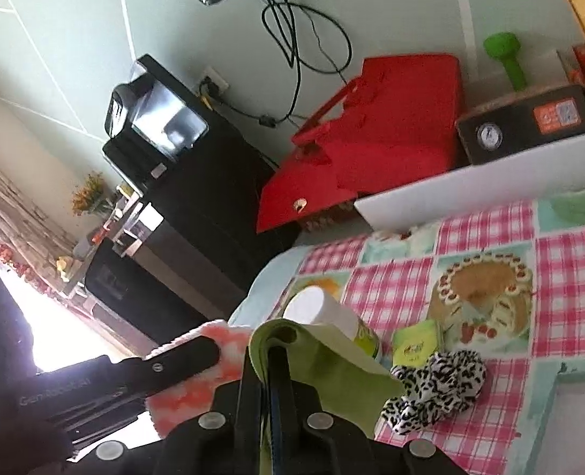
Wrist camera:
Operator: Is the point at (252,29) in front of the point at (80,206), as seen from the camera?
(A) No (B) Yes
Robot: B
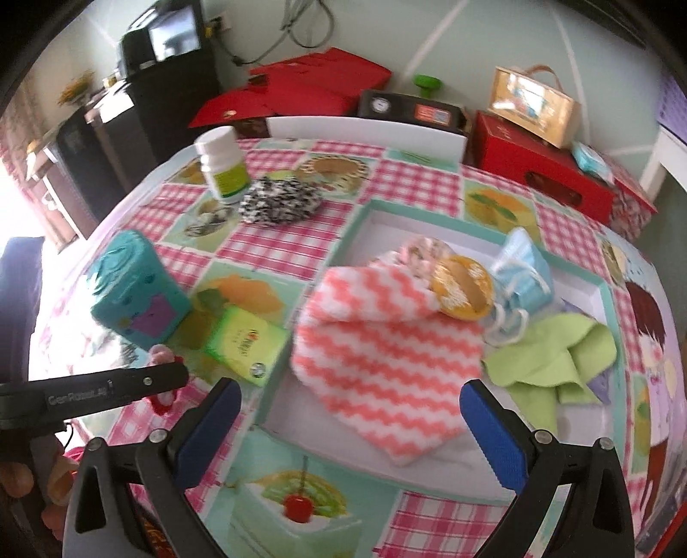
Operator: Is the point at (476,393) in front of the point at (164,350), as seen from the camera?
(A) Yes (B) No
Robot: A
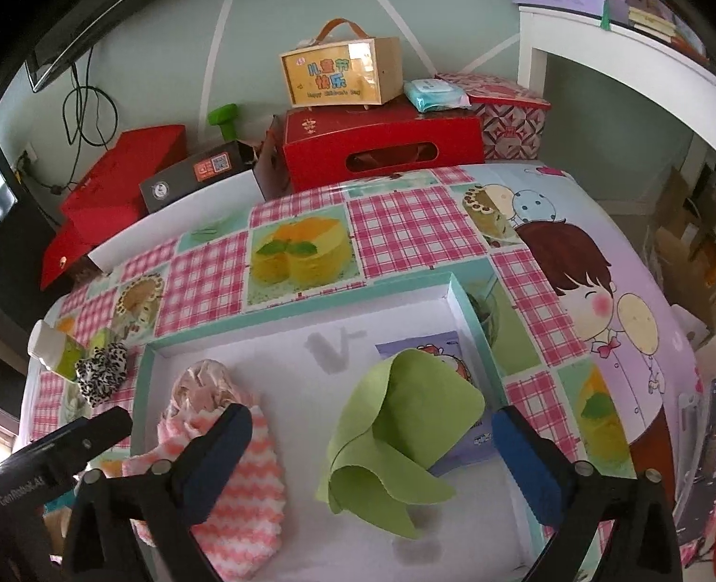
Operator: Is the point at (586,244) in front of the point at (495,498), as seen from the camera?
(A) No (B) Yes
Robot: A
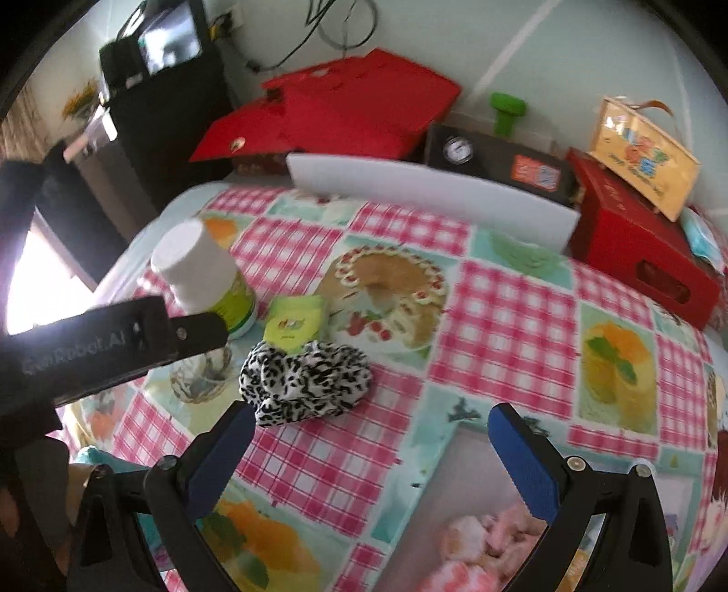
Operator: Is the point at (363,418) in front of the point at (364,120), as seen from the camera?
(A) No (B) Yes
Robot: B
